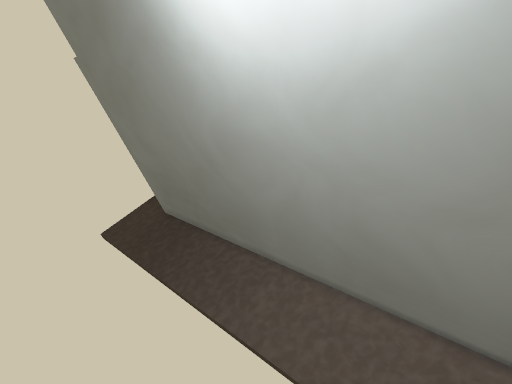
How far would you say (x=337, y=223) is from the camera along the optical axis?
127.4 cm

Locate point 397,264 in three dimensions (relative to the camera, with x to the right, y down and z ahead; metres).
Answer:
(0.470, 0.241, 1.178)

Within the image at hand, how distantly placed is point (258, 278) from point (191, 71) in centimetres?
102.8

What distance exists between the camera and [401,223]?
105.4 cm

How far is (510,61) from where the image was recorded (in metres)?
0.63

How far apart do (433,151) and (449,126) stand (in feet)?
0.26

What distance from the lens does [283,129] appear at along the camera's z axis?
3.855 feet

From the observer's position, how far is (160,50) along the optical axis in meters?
1.41

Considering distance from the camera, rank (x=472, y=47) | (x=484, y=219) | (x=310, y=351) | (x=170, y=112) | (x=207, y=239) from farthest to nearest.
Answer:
1. (x=207, y=239)
2. (x=170, y=112)
3. (x=310, y=351)
4. (x=484, y=219)
5. (x=472, y=47)

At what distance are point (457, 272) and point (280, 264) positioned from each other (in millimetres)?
929

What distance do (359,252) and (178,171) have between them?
1163mm

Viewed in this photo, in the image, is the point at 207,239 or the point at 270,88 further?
the point at 207,239

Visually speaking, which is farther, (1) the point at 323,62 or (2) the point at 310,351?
(2) the point at 310,351

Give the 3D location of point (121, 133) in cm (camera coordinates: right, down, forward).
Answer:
(-88.7, -38.6, 233.8)

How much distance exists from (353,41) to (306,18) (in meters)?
0.14

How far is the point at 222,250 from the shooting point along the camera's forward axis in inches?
81.85

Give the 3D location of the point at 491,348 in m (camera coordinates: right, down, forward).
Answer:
(0.733, 0.487, 1.103)

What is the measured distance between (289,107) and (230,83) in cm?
26.0

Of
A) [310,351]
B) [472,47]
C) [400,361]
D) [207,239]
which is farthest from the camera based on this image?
[207,239]

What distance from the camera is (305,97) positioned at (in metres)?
1.02

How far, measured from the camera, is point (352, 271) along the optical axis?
139.1 centimetres

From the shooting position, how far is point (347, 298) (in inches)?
59.19

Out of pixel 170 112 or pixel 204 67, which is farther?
pixel 170 112
